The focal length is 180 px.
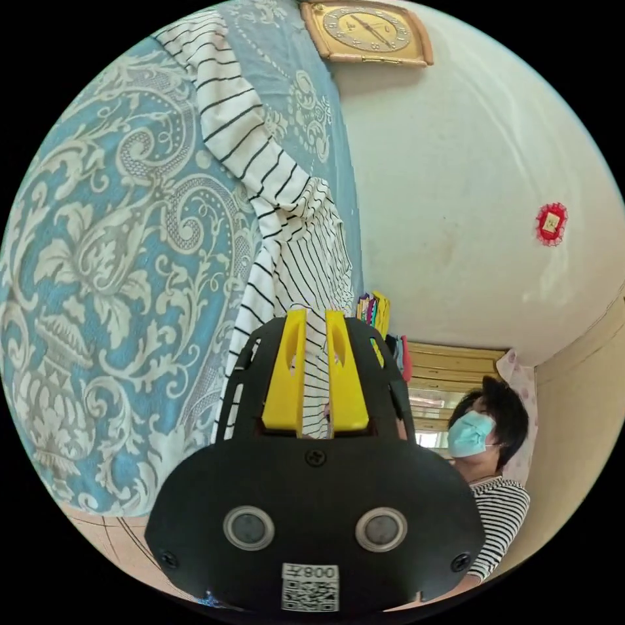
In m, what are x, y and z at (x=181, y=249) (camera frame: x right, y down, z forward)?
(-0.162, -0.080, 0.189)

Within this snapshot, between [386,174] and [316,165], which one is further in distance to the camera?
[386,174]

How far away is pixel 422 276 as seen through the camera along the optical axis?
1584mm

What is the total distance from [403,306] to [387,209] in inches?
50.06

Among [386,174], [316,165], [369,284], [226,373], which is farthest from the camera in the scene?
[369,284]

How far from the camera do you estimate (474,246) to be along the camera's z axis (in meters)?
1.09

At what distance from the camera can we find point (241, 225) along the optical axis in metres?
0.28

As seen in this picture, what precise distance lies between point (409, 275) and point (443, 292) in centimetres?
46.9

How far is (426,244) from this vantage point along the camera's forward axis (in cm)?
128.1

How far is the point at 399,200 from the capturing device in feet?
3.45

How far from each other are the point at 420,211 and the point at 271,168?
4.118 ft

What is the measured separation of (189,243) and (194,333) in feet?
0.39

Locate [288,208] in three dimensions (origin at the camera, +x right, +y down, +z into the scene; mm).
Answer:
(-45, -193, 311)

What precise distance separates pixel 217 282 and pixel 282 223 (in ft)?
0.57

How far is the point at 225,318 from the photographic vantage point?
0.27 m

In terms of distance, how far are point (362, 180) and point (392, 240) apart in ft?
1.81

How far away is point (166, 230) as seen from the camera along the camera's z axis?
0.16m

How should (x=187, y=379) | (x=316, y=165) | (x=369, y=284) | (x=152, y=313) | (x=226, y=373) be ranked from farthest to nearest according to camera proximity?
(x=369, y=284), (x=316, y=165), (x=226, y=373), (x=187, y=379), (x=152, y=313)

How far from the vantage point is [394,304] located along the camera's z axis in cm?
208.7

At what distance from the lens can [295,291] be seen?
0.45m

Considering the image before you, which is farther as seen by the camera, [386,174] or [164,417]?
[386,174]

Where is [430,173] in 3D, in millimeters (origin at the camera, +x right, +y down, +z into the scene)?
(730, -876, 815)

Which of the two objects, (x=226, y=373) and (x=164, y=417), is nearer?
(x=164, y=417)
